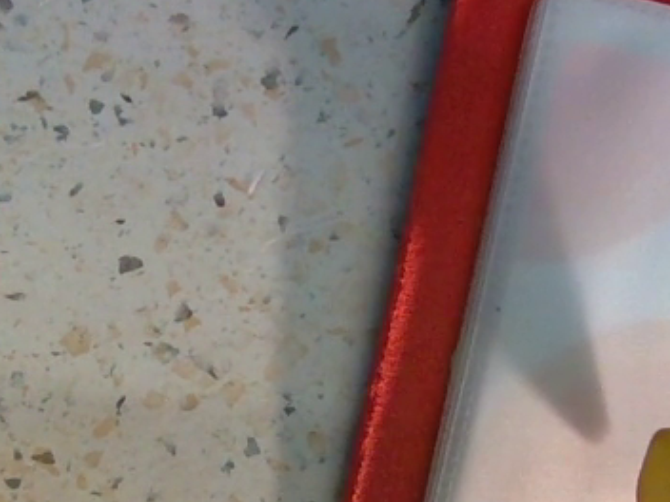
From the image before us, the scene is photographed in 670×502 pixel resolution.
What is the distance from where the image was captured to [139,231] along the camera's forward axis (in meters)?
0.090

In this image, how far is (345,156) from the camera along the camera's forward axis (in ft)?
0.311

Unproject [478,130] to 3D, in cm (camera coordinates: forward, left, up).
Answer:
(9.7, -1.8, 1.6)

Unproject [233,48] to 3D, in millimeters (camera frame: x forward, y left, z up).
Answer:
(89, 13, 25)

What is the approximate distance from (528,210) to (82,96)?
0.059m

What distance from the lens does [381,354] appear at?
9.9 centimetres

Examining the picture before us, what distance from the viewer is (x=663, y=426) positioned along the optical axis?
0.352 feet

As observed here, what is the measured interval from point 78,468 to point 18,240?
30mm

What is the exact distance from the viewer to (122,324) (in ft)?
0.301

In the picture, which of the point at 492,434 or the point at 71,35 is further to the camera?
the point at 492,434

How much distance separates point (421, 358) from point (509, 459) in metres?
0.020

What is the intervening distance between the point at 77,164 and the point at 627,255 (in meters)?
0.073

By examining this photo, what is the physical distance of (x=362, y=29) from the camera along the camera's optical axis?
9.3cm

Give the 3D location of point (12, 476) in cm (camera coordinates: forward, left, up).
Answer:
(9.1, 4.1, -2.8)

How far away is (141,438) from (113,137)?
38mm

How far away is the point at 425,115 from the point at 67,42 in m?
0.046

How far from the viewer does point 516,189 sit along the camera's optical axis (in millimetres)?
100

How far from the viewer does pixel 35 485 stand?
92 mm

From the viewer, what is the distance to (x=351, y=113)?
94mm
